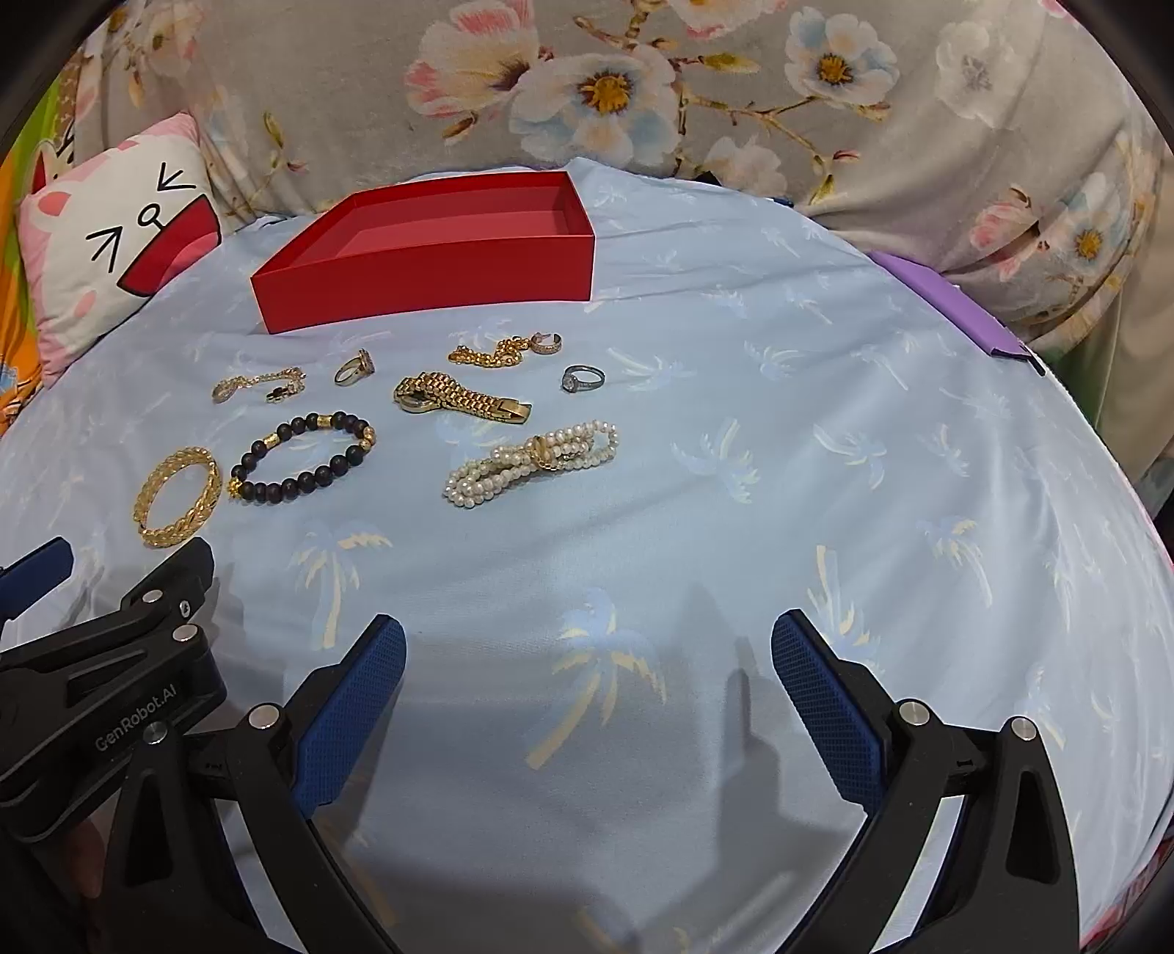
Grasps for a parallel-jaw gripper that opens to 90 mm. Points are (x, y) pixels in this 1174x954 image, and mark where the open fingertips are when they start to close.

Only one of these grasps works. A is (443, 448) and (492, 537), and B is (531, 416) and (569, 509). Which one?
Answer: B

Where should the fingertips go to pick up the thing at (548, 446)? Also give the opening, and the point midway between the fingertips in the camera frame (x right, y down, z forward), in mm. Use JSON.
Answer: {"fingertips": [[517, 420], [576, 500]], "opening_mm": 52, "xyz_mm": [-18, -15, 180]}

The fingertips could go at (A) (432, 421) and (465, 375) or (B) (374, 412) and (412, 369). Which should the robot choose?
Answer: A

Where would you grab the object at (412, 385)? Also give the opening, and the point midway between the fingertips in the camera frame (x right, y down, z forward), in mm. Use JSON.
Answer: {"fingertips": [[409, 427], [452, 371]], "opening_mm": 47, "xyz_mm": [-75, -46, 205]}

